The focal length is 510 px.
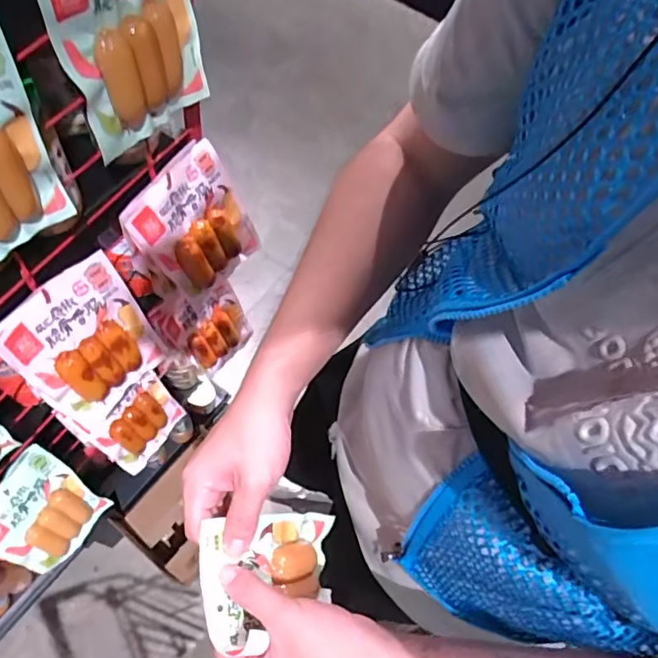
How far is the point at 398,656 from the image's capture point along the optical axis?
322 mm

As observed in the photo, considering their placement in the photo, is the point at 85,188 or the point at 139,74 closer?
the point at 139,74

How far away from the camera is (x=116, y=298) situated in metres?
0.484

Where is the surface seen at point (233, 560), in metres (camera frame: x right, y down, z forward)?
(-0.074, 0.177, 0.365)

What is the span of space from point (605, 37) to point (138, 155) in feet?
1.362

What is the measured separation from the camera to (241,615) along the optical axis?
1.149 feet

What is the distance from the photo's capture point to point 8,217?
0.359m

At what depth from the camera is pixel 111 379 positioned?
49.8 cm

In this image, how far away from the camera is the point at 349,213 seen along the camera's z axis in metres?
0.429

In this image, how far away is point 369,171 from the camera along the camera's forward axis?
43.0 centimetres

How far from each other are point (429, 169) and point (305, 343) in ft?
0.538

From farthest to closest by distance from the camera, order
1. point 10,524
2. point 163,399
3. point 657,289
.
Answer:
point 163,399, point 10,524, point 657,289

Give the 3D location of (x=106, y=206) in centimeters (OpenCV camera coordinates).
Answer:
(-21.9, -11.8, 48.6)

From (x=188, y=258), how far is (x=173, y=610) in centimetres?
99.6

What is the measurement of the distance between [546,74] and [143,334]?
0.407 m

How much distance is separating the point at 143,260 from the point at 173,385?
1.657 feet

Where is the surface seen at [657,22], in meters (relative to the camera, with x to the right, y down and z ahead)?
(0.106, -0.100, 0.203)

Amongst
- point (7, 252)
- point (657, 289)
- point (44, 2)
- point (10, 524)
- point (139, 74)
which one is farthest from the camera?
point (10, 524)

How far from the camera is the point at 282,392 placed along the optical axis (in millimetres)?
379

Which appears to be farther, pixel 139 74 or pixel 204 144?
pixel 204 144

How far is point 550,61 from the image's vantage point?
0.821ft

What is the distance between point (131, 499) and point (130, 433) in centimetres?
55.6
